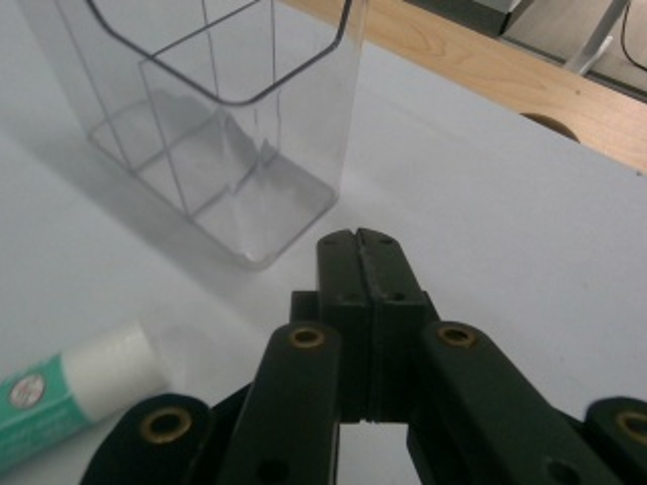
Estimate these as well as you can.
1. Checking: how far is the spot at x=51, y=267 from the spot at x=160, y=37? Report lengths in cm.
11.2 cm
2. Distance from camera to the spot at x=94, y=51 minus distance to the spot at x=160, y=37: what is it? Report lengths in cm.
-4.9 cm
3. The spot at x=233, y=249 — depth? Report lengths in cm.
18.6 cm
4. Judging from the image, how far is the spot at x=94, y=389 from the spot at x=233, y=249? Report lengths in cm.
7.5 cm
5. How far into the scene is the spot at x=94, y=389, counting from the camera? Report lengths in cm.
13.2 cm
